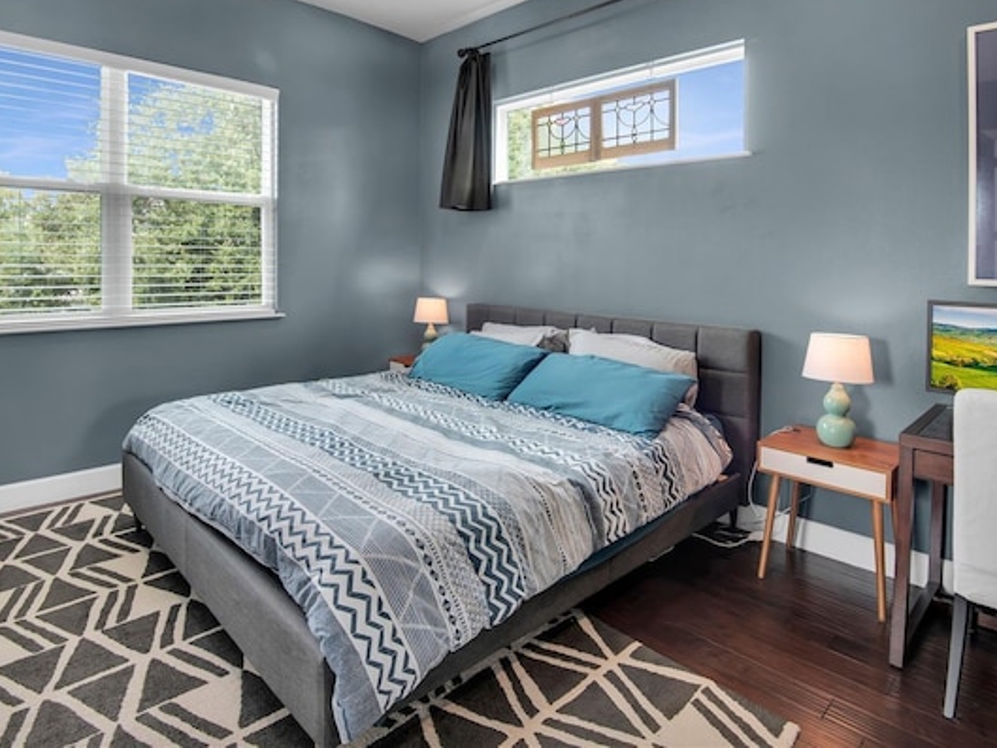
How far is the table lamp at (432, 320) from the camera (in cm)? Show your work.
Endpoints: (425, 296), (425, 347)
True span ≈ 35.0 cm
Span in the image = 347 - 296 = 51 px
Focal length ≈ 640 px
Distance from the camera = focal length × true span / span in the image = 640 × 35.0 / 51 = 439.2 cm
